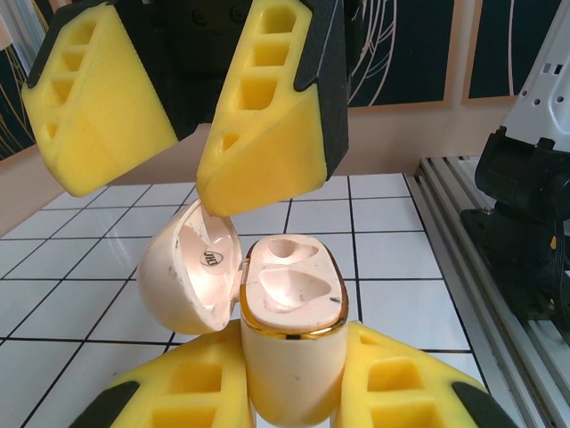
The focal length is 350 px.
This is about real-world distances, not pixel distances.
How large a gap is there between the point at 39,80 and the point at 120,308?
36.5 centimetres

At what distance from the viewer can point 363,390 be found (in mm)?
61

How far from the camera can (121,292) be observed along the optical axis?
1.476 ft

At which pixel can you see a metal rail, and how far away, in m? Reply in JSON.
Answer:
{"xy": [463, 205], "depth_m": 0.538}

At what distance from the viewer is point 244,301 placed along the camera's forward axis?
0.07m

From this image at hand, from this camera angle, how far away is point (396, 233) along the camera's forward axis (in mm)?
495

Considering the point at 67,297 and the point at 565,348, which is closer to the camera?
the point at 565,348

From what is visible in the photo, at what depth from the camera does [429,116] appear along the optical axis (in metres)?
0.66

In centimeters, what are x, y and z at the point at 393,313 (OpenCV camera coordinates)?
(11.6, 10.3, 37.2)

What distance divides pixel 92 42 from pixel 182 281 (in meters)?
0.10

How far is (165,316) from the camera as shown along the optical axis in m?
0.07

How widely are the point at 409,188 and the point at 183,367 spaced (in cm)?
58.6

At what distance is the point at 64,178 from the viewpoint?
4.14 inches

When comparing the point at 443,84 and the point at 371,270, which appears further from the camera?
the point at 443,84

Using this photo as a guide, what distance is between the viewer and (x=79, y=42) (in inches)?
4.77

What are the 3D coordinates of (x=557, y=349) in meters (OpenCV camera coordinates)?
(0.250, 0.121, 0.317)

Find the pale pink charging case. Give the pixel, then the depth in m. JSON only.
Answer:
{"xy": [293, 358], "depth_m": 0.062}

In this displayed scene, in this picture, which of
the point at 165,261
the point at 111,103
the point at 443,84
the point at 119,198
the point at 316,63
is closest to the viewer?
the point at 165,261

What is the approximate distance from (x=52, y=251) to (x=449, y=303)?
56.9cm
